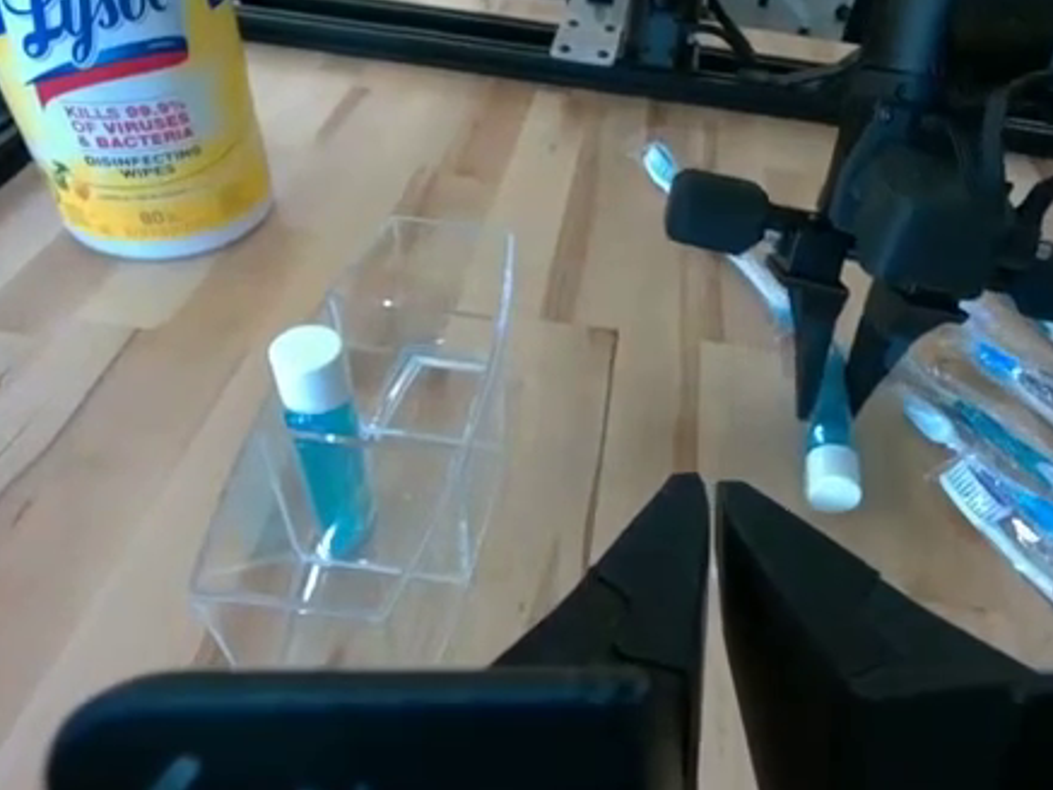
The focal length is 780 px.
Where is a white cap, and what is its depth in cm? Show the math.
Position in the image: (309, 369)
Edges: (299, 326), (321, 412)
Apparent size = sqrt((321 - 299)^2 + (412 - 326)^2) = 89 px
Actual size ≈ 3.0 cm
Distance = focal length * actual size / apparent size = 780 * 3.0 / 89 = 26.3 cm
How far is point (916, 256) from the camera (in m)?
0.274
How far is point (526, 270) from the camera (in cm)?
46.3
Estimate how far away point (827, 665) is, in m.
0.062
